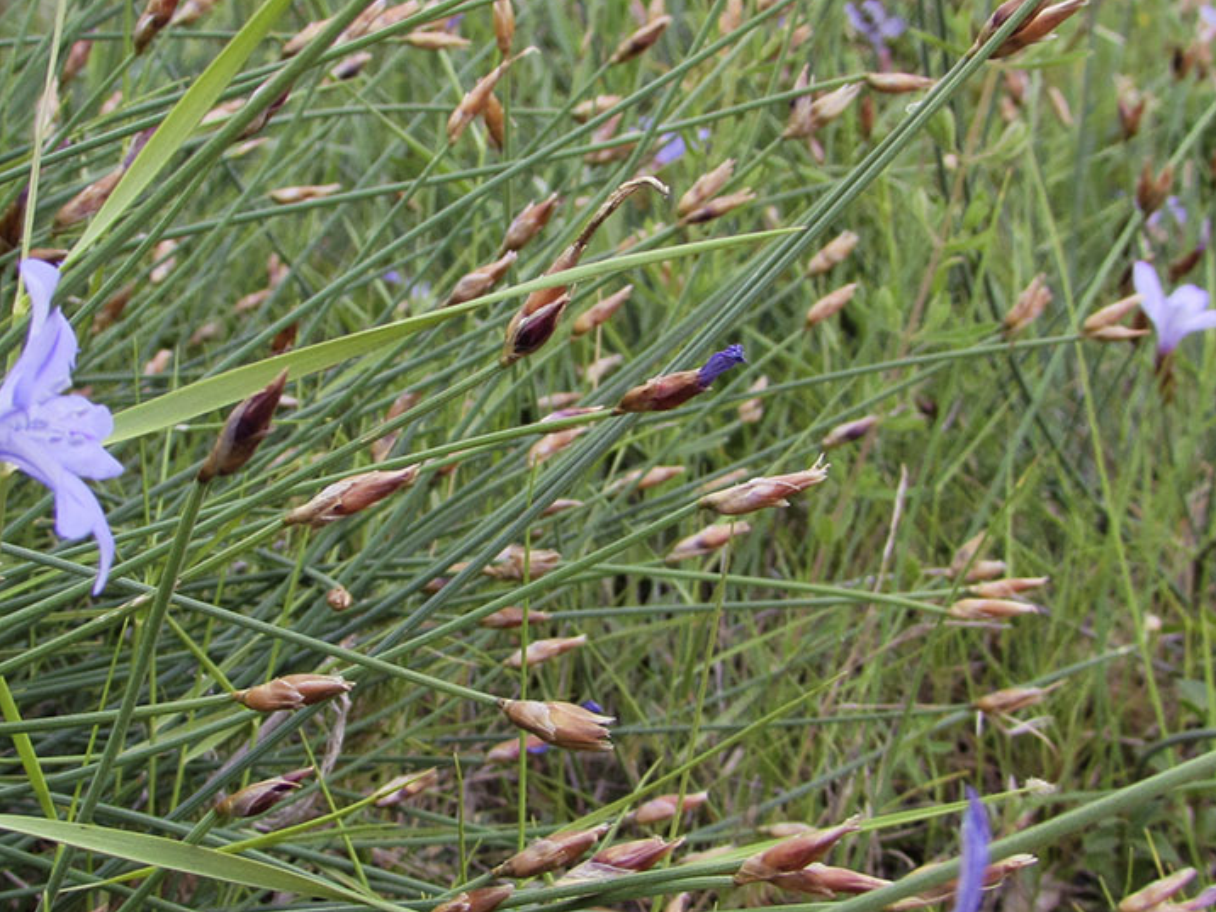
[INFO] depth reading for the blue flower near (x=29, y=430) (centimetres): 15.4
